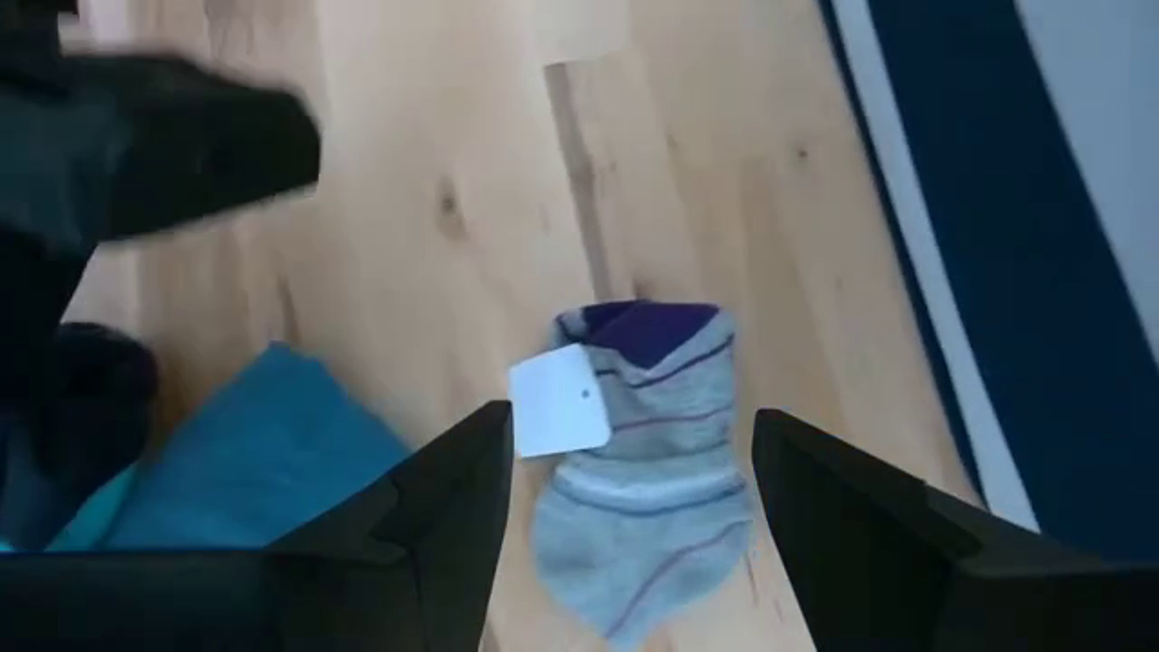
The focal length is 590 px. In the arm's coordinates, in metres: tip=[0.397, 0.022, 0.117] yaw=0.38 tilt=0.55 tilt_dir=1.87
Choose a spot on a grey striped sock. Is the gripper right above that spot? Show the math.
Grey striped sock: at (643, 473)
Going straight down, the gripper lands at: (602, 436)
Gap right in the image: about 0.014 m
Gap up in the image: about -0.012 m
Image right, in the arm's axes = (cos(yaw), sin(yaw)) = (cos(0.38), sin(0.38)) = (0.929, 0.371)
Image up, in the arm's axes = (-sin(yaw), cos(yaw)) = (-0.371, 0.929)
Move = gap right * image right + gap up * image up = 0.014 * (0.929, 0.371) + (-0.012) * (-0.371, 0.929) = (0.017, -0.006) m
Goal = tip + move = (0.397, 0.022) + (0.017, -0.006) = (0.414, 0.016) m
Distance to move = sqrt(0.017^2 + (-0.006)^2) = 0.018 m
Lined up (within 0.02 m)? 0.018 < 0.02, so yes
